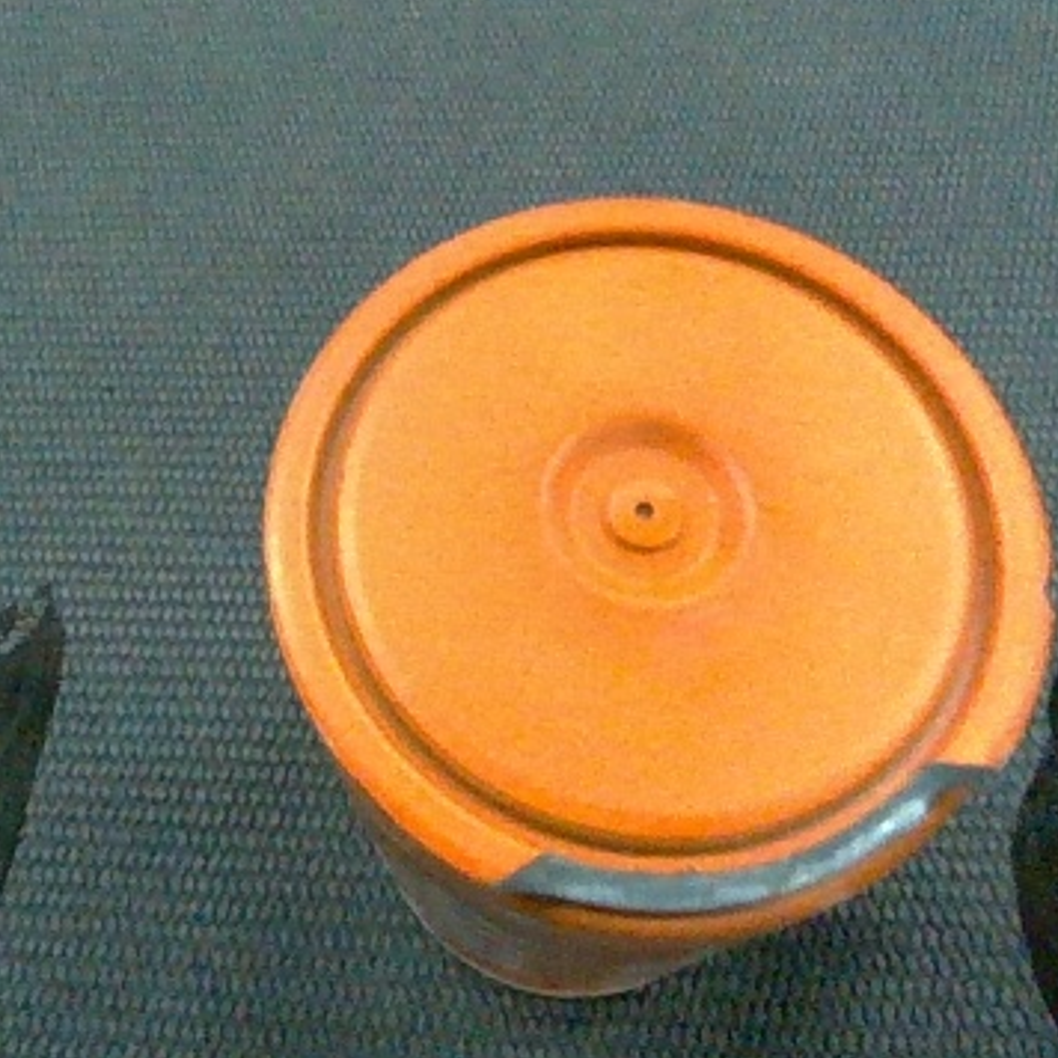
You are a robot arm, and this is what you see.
Operator: Can you tell whether the orange cap located at [661, 527] is broader than 0.03m? (yes/no)
Robot: Yes
Operator: What's the camera depth reading for the orange cap located at [661, 527]?
Robot: About 0.071m
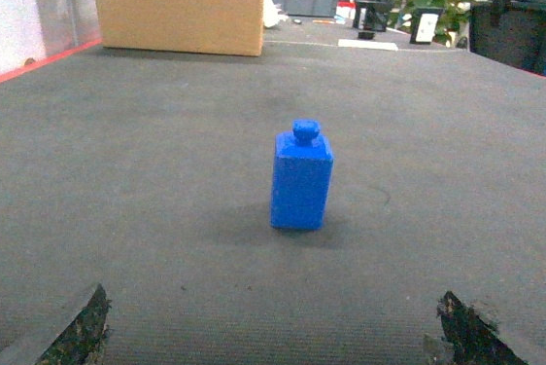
Operator: Can you tell whether the blue container located at [303, 152] is broader than 0.07m? (yes/no)
Robot: No
Operator: What's the camera depth reading for the blue container located at [303, 152]?
Robot: About 0.317m
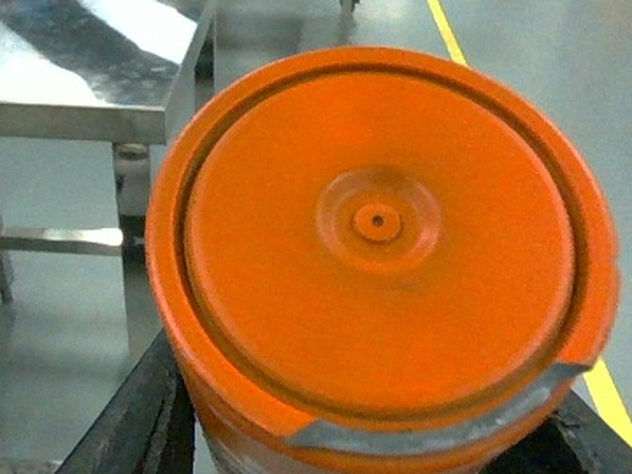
Operator: What's the camera depth reading for the orange cap located at [385, 243]?
Robot: About 0.067m
